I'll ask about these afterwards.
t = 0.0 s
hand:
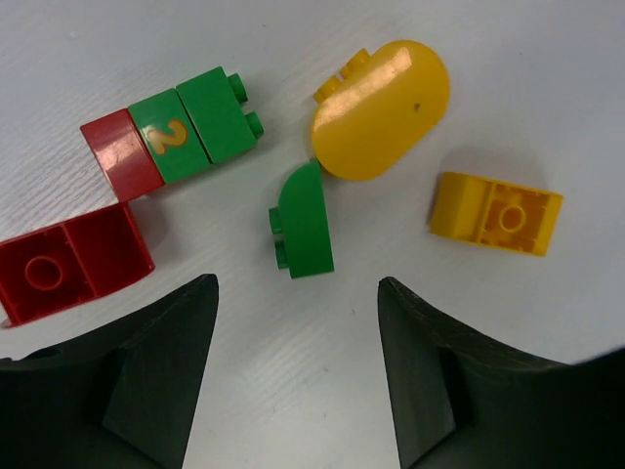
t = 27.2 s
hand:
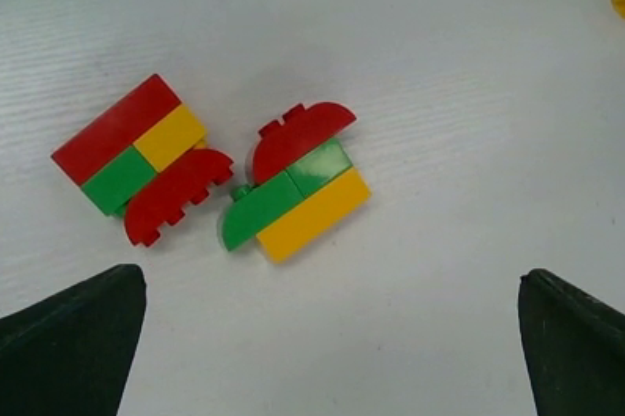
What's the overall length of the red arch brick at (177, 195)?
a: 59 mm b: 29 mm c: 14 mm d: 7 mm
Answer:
a: 59 mm
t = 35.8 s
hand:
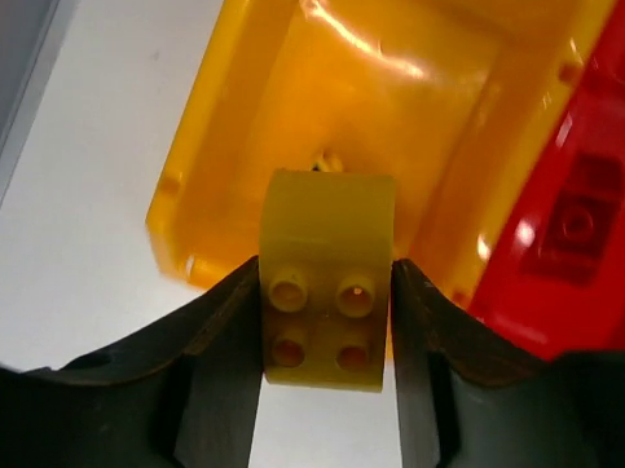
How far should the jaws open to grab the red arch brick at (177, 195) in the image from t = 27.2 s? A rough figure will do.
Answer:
20 mm
